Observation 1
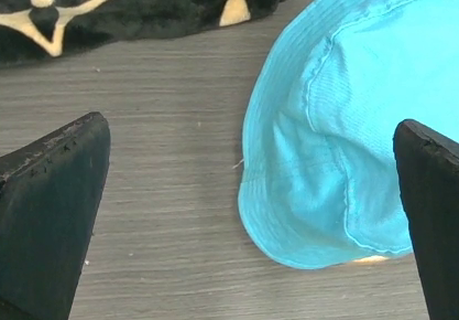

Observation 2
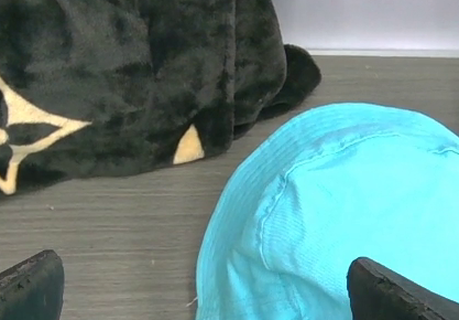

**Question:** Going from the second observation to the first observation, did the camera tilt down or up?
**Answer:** Down.

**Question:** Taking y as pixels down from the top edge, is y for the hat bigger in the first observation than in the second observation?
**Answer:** No.

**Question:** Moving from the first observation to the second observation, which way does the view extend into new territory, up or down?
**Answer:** Up.

